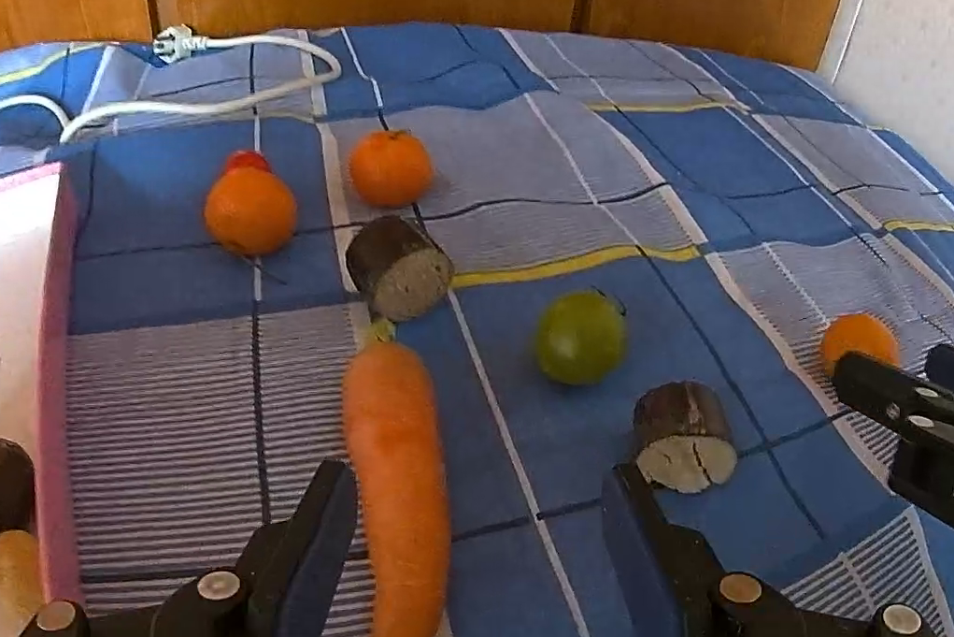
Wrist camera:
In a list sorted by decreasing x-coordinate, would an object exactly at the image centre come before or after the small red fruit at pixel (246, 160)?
Before.
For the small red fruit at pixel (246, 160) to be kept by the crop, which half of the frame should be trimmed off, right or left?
Right.
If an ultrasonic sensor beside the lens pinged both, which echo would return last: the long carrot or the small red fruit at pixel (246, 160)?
The small red fruit.
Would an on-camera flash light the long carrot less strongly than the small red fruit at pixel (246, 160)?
No.
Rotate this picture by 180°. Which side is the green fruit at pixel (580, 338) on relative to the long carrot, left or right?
Left.
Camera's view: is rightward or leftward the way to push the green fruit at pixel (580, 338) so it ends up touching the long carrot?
Leftward.
